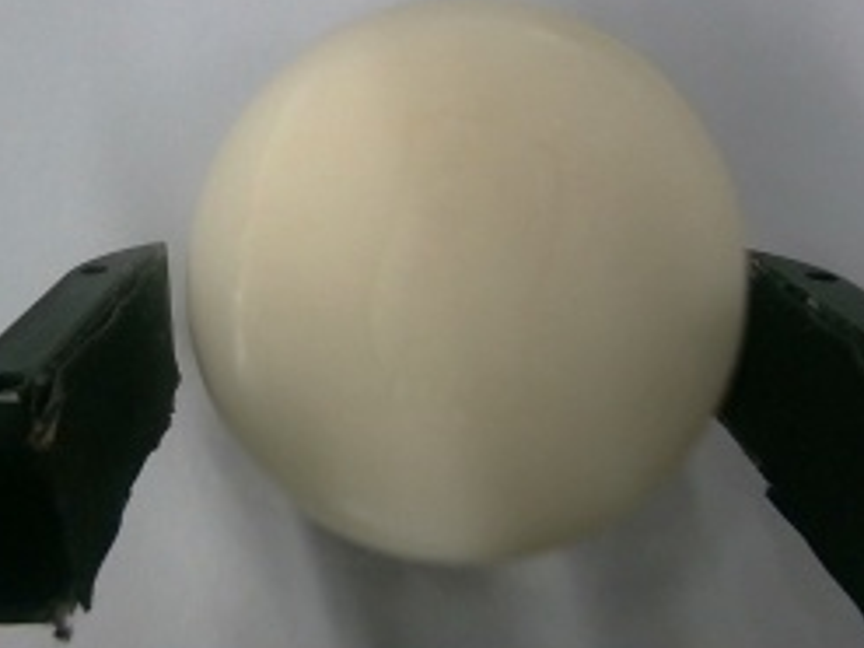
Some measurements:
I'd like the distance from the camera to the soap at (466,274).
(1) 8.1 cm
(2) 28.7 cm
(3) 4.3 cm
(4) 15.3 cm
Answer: 1
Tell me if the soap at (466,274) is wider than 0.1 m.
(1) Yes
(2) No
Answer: 2
